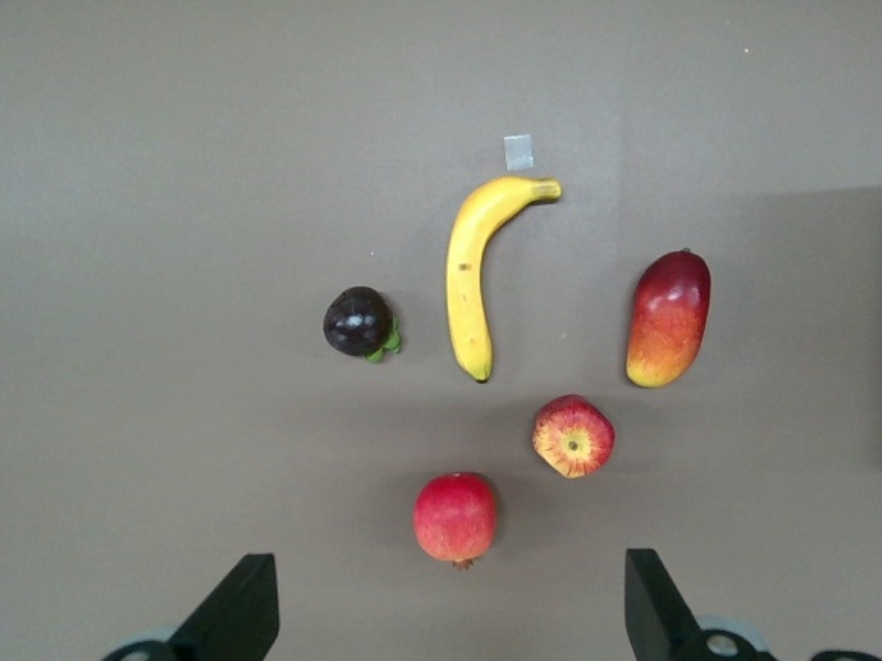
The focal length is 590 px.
If you read the image row by row starting at the top edge, which of the elongated red-and-yellow fruit @ (672, 300) or the banana @ (506, 197) comes up first? Format: JSON
Answer:
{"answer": "the banana"}
To make space for a caption beside the banana @ (506, 197), away from the elongated red-and-yellow fruit @ (672, 300), should the image be padded on the left or right edge? Format: JSON
Answer:
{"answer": "left"}
Suppose the picture is drawn on a screen starting at its top row. Which shows up first, the banana @ (506, 197) or the apple @ (573, 437)? Format: JSON
Answer:
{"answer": "the banana"}
If pixel rows were numbered from the bottom of the photo upward, which of the apple @ (573, 437) or the elongated red-and-yellow fruit @ (672, 300) would sit on a lower-numbered row? Format: JSON
Answer:
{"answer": "the apple"}
If the image is cropped to the columns between its left edge and the elongated red-and-yellow fruit @ (672, 300)'s center, is the banana @ (506, 197)'s center inside the crop? Format: JSON
Answer:
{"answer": "yes"}
